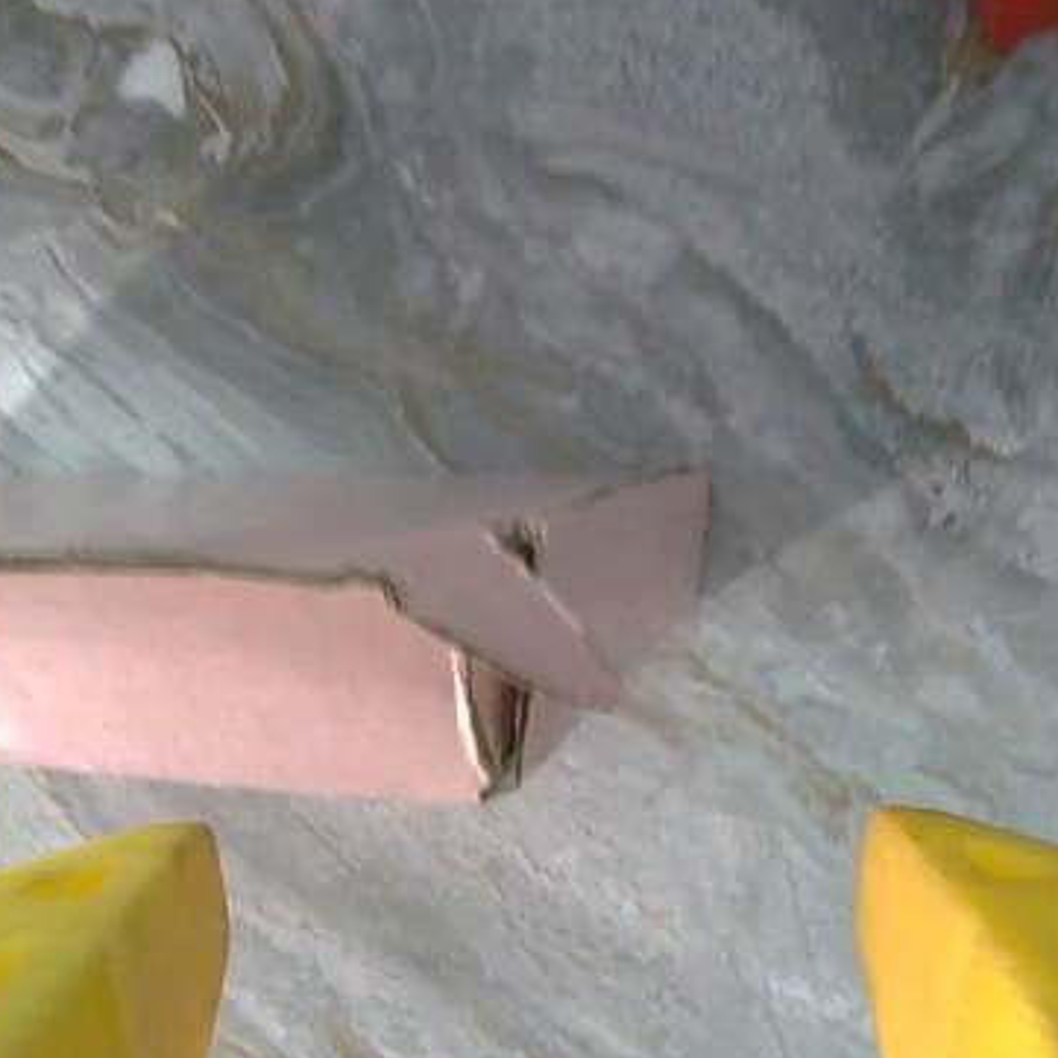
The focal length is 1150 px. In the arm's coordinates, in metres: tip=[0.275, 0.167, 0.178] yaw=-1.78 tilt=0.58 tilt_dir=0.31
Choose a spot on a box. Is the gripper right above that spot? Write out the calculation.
Box: pixel (364, 640)
Going straight down, the gripper lands at: (770, 636)
Error right in the picture ~ -0.022 m
Error up in the picture ~ 0.017 m
Picture right, in the arm's axes = (cos(yaw), sin(yaw)) = (cos(-1.78), sin(-1.78)) = (-0.208, -0.978)
Picture up, in the arm's axes = (-sin(yaw), cos(yaw)) = (0.978, -0.208)
Move = error right * picture right + error up * picture up = -0.022 * (-0.208, -0.978) + 0.017 * (0.978, -0.208) = (0.021, 0.018) m
Goal = tip + move = (0.275, 0.167) + (0.021, 0.018) = (0.296, 0.185) m
Distance to move = sqrt(0.021**2 + 0.018**2) = 0.028 m
Lined up (within 0.02 m)? 0.028 >= 0.02, so no
